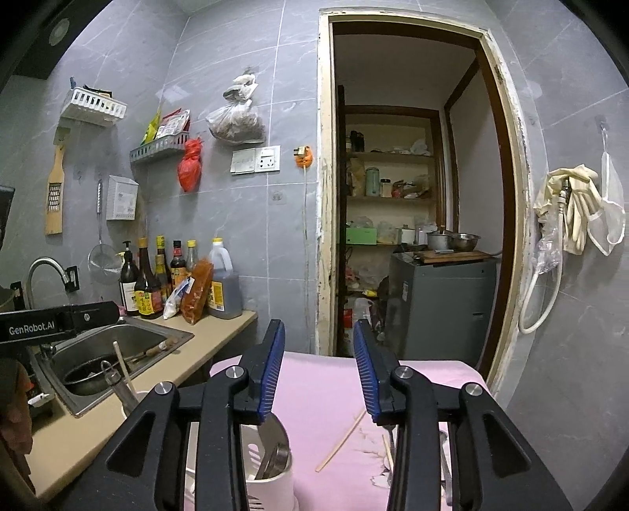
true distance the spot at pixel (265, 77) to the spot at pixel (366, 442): 1045 mm.
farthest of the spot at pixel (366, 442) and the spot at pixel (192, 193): The spot at pixel (192, 193).
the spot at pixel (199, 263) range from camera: 723 mm.
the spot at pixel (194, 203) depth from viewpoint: 786 mm.
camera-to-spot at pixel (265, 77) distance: 663 mm.
